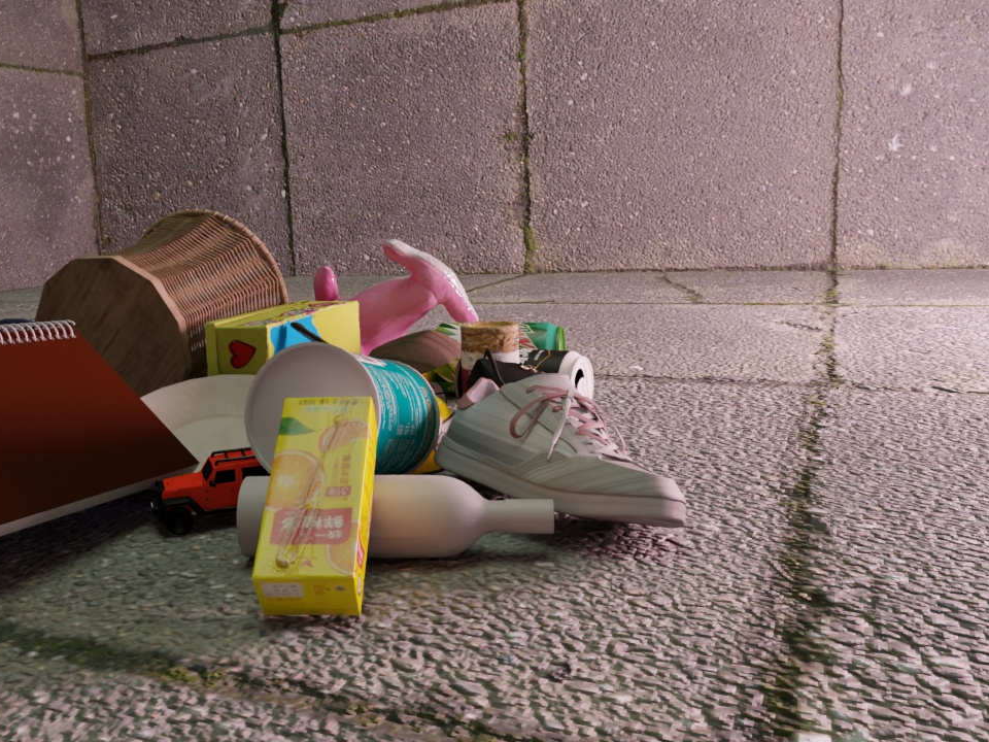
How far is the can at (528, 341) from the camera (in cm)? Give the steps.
Edge pixels: (435, 330), (564, 331)
True size ≈ 14.8 cm
Size in the image = √((564 − 435)² + (331 − 330)²) = 129 px
Focal length ≈ 950 px
Depth = focal length × true size ÷ size in the image = 950 × 14.8 ÷ 129 = 109.0 cm
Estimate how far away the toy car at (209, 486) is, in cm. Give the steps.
Edge pixels: (156, 517), (258, 462)
True size ≈ 8.5 cm
Size in the image = √((258 − 156)² + (517 − 462)²) = 116 px
Depth = focal length × true size ÷ size in the image = 950 × 8.5 ÷ 116 = 69.6 cm
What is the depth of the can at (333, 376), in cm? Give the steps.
Edge pixels: (245, 416), (447, 424)
True size ≈ 15.0 cm
Size in the image = √((447 − 245)² + (424 − 416)²) = 202 px
Depth = focal length × true size ÷ size in the image = 950 × 15.0 ÷ 202 = 70.5 cm
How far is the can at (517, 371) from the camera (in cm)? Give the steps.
Edge pixels: (457, 372), (593, 373)
True size ≈ 13.8 cm
Size in the image = √((593 − 457)² + (373 − 372)²) = 136 px
Depth = focal length × true size ÷ size in the image = 950 × 13.8 ÷ 136 = 96.4 cm
